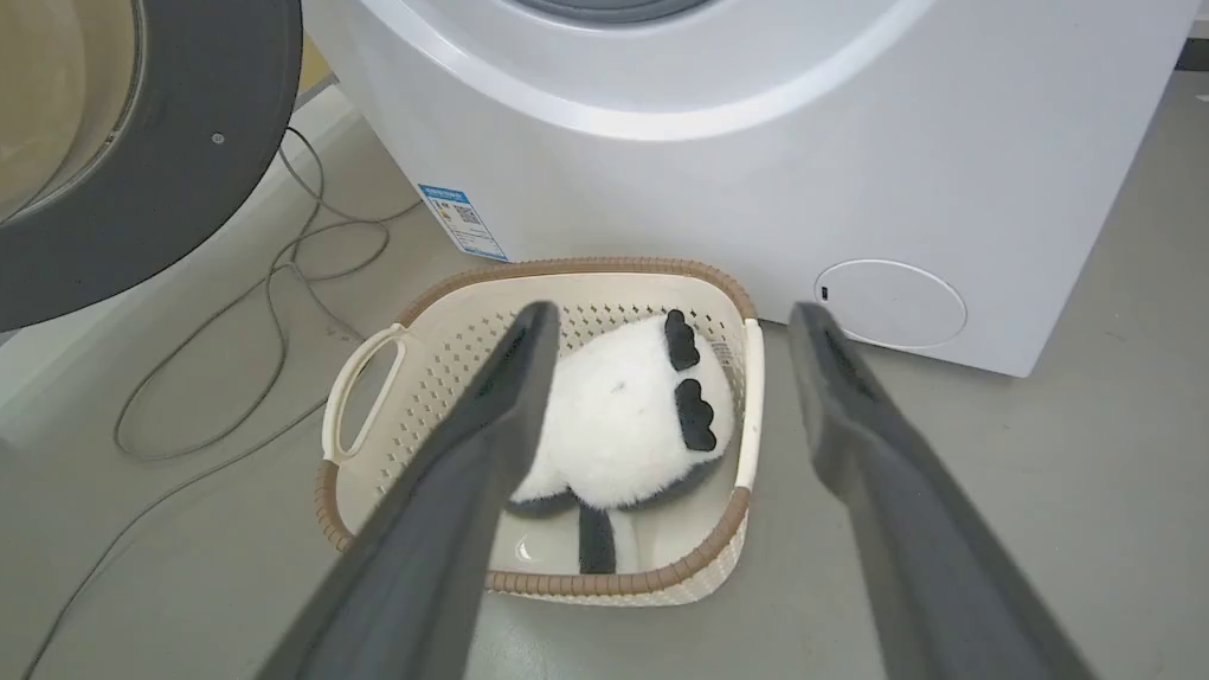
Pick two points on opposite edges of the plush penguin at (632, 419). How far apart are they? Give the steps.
Actual size ≈ 17.7 cm
Edge pixels: (562, 511), (697, 335)
Size in pixels = √((697 − 562)² + (511 − 335)²) = 222 px
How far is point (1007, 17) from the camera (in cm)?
26.7
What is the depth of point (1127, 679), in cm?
34.8
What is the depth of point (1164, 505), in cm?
40.5
